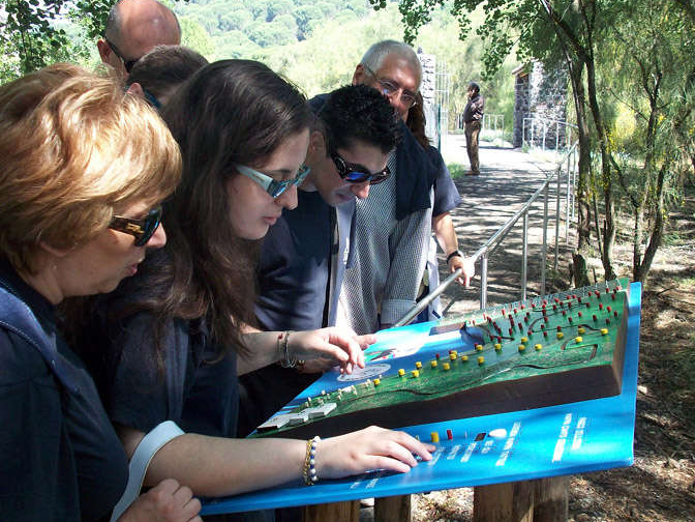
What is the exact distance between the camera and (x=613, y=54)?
23.6 ft

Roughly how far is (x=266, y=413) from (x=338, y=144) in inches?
40.6

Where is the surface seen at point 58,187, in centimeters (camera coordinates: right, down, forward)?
(-48, -12, 120)

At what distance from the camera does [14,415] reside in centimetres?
111

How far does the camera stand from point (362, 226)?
10.3 feet

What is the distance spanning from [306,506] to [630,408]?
3.25 ft

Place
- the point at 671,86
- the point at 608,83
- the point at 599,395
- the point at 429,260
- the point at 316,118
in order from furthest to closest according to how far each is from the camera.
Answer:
the point at 608,83
the point at 671,86
the point at 429,260
the point at 316,118
the point at 599,395

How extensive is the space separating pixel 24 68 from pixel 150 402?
7.06m

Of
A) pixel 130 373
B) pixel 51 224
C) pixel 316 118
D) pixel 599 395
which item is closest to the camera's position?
pixel 51 224

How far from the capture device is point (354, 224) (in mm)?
3113

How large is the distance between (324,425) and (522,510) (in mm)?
584

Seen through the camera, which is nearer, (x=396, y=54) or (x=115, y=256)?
(x=115, y=256)

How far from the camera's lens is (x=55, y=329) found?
130cm

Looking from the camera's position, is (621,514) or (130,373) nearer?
(130,373)

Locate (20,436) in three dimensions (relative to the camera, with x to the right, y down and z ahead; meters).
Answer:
(-0.50, 0.27, 1.11)

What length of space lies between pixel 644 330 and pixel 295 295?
17.5 feet

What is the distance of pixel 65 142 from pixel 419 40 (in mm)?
74007

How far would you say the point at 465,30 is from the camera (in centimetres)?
1103

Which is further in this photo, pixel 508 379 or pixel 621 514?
pixel 621 514

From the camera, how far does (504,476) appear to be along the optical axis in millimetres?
1393

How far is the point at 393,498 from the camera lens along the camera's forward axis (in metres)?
2.50

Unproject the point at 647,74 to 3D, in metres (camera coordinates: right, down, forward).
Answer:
(2.73, -1.69, 6.64)

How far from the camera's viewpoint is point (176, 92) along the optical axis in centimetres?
189
